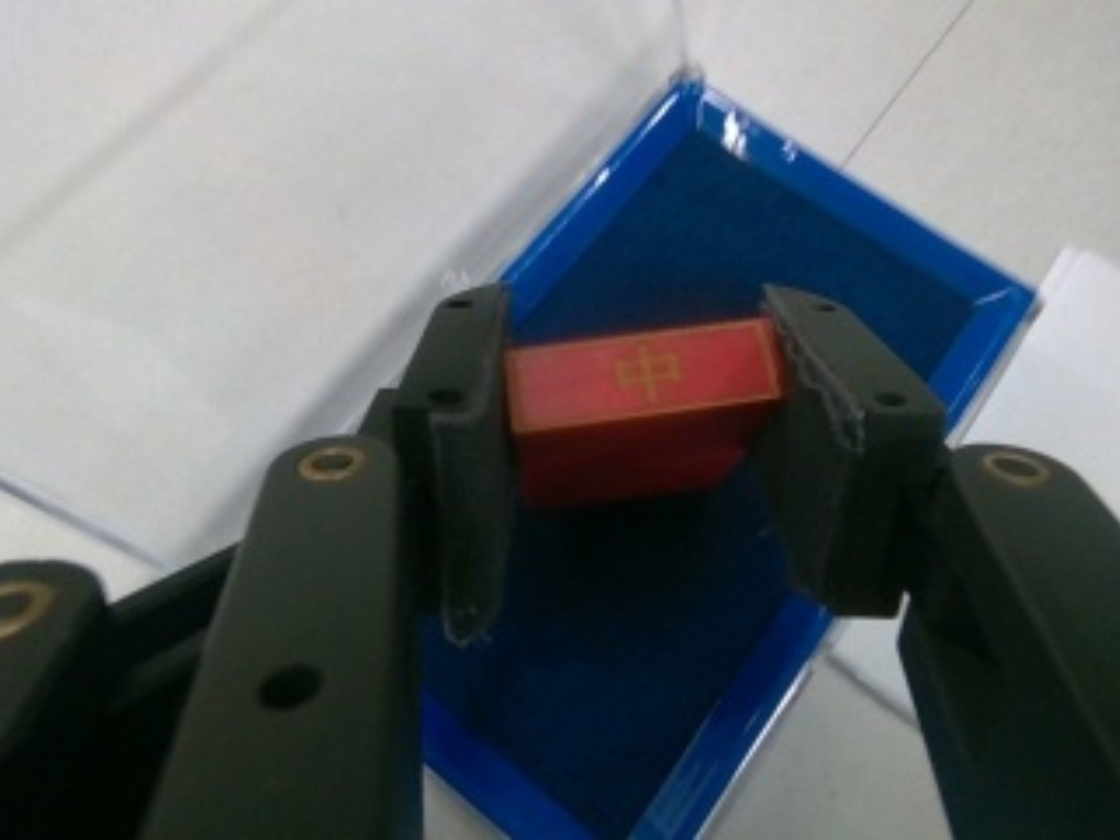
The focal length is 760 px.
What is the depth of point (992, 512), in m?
0.069
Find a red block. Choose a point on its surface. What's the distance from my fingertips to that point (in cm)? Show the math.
Where the fingertips would meet: pixel (614, 387), depth ≈ 10.8 cm
Red block: pixel (645, 407), depth ≈ 9.7 cm
Forward = object depth − fingertip depth = 9.7 − 10.8 = -1.1 cm
Right of the fingertips ≈ 0.3 cm
Down from the fingertips ≈ 0.3 cm
Distance = √(forward² + right² + down²) = √((-1.1)² + 0.3² + 0.3²) = 1.2 cm
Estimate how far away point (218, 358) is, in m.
0.153
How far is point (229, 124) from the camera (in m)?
0.171
